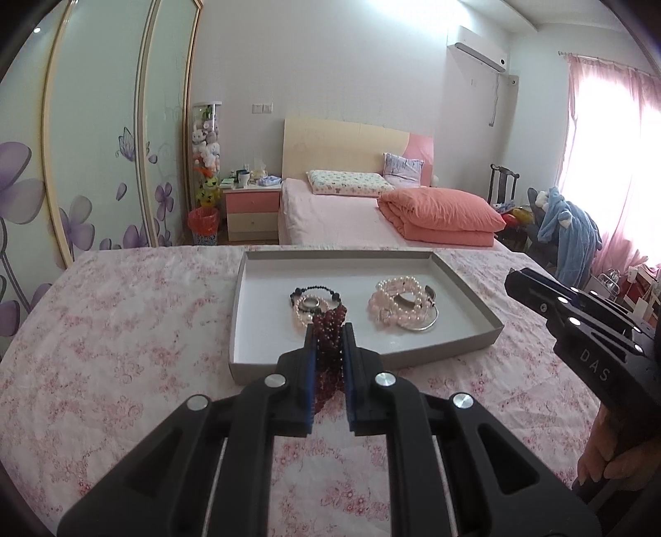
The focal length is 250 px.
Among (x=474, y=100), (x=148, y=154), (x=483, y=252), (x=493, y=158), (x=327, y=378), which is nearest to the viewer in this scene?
(x=327, y=378)

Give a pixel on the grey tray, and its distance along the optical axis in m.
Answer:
[471,340], 0.253 m

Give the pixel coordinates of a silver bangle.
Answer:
[419,329]

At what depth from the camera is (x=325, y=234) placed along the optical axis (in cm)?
125.4

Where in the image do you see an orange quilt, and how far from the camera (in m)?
(442, 215), 1.230 m

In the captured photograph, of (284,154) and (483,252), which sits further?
(284,154)

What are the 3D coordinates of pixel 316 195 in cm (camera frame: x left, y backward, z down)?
(9.3, -178.4, -53.5)

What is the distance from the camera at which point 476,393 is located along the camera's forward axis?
0.720 feet

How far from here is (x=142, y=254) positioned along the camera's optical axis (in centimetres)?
38.9

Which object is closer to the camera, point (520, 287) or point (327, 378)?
point (327, 378)

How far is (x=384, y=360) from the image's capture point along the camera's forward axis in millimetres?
229

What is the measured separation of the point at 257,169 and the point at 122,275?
189.6cm

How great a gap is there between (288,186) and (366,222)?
0.820 meters

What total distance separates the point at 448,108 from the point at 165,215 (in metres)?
2.830

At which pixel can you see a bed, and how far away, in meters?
(342, 215), 1.493 meters

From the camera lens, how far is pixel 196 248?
427mm

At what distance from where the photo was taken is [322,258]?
39.6cm

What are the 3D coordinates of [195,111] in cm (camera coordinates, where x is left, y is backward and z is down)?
(109.3, -155.7, -128.8)

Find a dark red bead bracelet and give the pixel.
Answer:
(328,351)

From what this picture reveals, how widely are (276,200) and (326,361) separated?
6.335ft

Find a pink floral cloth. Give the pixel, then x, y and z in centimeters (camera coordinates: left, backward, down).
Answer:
[123, 330], at (26.0, -23.5, 7.7)

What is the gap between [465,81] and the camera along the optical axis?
75.39 inches

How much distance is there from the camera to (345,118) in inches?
78.52
